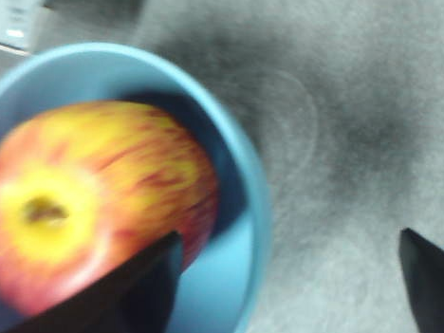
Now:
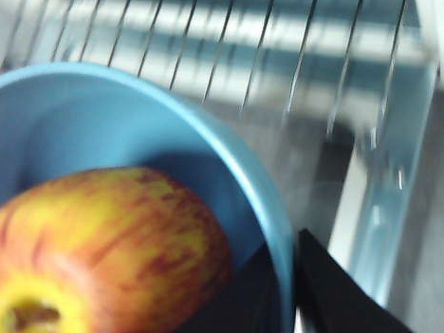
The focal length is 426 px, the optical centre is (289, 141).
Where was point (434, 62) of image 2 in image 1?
out of view
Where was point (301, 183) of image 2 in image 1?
out of view
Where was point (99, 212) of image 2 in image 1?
moved
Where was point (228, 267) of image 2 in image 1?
on the gripper
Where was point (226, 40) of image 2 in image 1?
out of view
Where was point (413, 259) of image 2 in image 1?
out of view
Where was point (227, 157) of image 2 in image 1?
moved
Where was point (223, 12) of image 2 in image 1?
out of view
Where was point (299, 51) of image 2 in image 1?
out of view
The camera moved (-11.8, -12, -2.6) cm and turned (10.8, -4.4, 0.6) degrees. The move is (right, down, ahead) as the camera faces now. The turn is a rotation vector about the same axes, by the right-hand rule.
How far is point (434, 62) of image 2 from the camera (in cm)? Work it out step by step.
In image 1: out of view, so can't triangulate
Estimated depth ≈ 20.3 cm
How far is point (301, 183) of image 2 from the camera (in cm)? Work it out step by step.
In image 1: out of view, so can't triangulate
Estimated depth ≈ 27.2 cm
